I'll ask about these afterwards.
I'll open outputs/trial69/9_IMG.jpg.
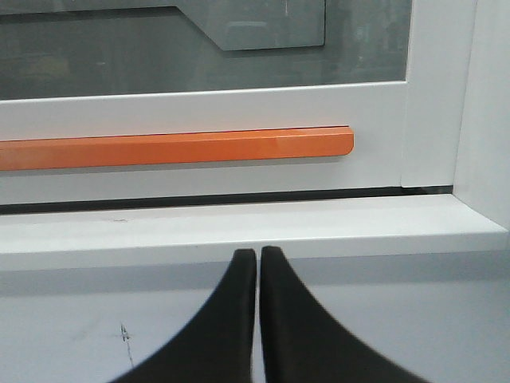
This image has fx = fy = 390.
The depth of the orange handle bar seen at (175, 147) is 38 cm.
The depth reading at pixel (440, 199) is 42 cm.
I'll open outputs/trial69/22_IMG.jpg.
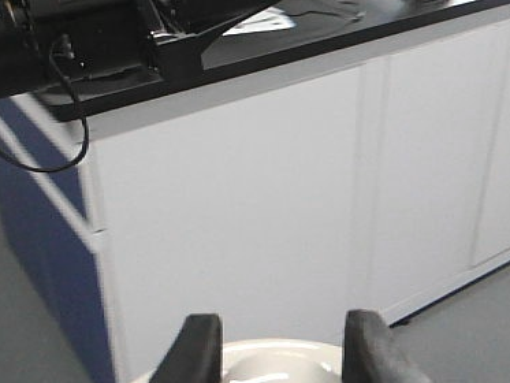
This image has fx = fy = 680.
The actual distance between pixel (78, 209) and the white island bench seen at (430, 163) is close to 71 cm.
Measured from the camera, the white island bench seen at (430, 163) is 137 cm away.
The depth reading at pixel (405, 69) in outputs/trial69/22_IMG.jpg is 121 cm.
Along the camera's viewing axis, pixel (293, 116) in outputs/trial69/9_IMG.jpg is 39 cm out.
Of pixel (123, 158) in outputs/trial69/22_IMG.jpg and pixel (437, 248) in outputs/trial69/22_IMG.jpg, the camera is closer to pixel (123, 158) in outputs/trial69/22_IMG.jpg.
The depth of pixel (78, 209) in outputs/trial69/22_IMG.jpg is 105 cm.
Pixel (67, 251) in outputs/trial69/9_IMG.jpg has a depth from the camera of 36 cm.
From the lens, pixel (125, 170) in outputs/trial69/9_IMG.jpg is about 40 cm away.
